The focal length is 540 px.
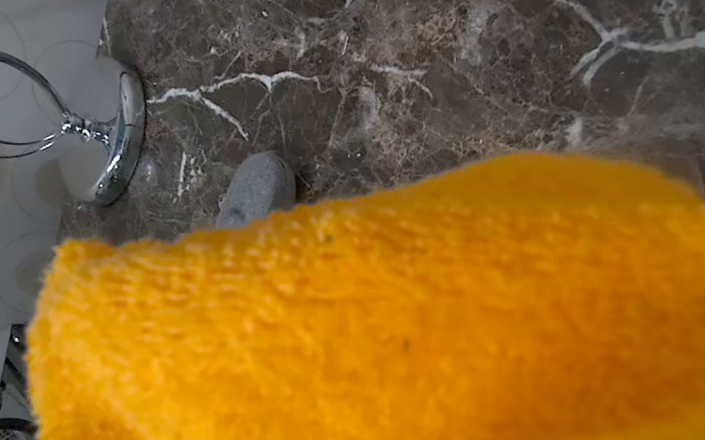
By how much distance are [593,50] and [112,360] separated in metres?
0.28

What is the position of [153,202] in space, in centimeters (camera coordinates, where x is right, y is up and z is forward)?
(-18.9, 1.2, 55.8)

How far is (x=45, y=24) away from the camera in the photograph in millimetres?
688

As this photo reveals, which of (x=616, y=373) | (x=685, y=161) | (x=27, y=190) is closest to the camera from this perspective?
(x=616, y=373)

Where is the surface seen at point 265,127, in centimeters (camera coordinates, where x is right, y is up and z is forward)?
(-6.7, 6.8, 45.9)

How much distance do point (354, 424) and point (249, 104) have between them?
1.444ft

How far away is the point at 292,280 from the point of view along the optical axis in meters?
0.06

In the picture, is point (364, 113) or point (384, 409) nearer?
point (384, 409)

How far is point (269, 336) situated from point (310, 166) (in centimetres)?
35.7

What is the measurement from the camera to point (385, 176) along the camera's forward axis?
36.7cm

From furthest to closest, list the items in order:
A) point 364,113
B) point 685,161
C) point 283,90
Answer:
point 283,90, point 364,113, point 685,161

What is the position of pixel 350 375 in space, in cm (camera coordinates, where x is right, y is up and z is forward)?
(0.0, -1.6, 5.9)

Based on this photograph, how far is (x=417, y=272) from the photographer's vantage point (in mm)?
59

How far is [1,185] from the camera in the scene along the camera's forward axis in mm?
691

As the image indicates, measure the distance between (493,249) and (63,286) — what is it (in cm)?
5.7

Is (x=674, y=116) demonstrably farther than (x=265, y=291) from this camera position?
Yes

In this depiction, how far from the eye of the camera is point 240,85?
487 mm

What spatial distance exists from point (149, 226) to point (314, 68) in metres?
0.24

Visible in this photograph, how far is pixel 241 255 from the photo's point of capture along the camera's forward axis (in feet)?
0.23

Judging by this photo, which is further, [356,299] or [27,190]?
[27,190]

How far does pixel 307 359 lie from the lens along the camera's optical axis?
61 mm

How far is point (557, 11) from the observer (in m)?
0.30

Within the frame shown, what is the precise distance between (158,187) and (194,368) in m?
0.52
